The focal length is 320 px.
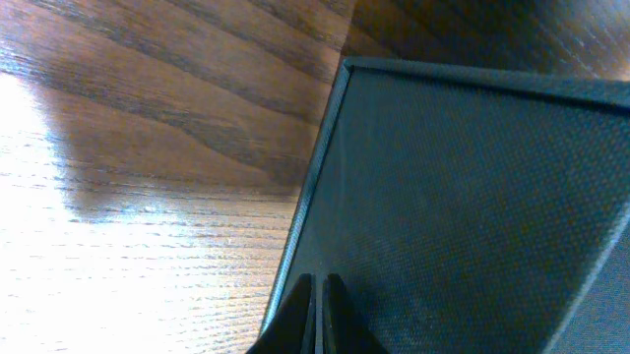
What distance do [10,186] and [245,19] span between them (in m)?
0.07

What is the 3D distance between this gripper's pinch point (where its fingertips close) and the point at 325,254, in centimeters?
1.2

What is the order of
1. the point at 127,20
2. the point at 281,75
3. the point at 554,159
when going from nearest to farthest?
the point at 554,159 → the point at 127,20 → the point at 281,75

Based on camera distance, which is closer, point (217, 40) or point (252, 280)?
point (217, 40)

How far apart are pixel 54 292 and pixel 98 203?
0.095ft

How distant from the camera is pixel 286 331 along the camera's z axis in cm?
6.1

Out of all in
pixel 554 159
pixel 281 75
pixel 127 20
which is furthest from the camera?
pixel 281 75

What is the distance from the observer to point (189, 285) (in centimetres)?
10.9

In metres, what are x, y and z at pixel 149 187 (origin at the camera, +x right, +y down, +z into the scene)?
(-0.048, 0.003, 0.090)

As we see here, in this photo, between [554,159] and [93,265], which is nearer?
[554,159]

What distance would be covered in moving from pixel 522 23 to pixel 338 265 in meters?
0.14

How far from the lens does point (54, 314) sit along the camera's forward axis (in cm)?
9.0

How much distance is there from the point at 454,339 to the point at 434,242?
0.02 m

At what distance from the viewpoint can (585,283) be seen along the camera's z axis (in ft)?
0.16

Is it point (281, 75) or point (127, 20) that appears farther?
point (281, 75)

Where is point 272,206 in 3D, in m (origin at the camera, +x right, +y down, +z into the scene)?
(-0.016, 0.011, 0.113)

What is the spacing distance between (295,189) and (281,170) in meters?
0.01

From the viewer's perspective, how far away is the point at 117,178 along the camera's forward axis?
0.09m

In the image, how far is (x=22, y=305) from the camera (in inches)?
3.35

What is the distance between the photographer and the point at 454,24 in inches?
4.86

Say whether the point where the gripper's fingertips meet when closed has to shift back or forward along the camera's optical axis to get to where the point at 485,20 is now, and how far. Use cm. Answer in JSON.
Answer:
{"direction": "forward", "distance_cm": 3.6}

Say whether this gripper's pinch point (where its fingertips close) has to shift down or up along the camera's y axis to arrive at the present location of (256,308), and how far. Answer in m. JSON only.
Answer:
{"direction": "down", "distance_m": 0.019}

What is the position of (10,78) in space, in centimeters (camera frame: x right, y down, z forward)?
(-6.5, -2.1, 6.8)

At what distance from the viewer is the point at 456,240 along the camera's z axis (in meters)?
0.07

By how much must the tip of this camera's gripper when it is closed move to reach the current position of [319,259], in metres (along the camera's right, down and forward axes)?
(0.002, -0.007, 0.010)

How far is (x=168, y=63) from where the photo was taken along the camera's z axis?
81 mm

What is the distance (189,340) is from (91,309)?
37 mm
